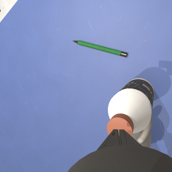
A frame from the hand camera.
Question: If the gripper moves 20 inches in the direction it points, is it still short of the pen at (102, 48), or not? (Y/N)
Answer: N

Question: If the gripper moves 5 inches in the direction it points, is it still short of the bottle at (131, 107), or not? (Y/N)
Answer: N

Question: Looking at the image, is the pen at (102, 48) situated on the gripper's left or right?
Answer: Easy: left.

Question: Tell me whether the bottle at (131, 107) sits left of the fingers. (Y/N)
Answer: N

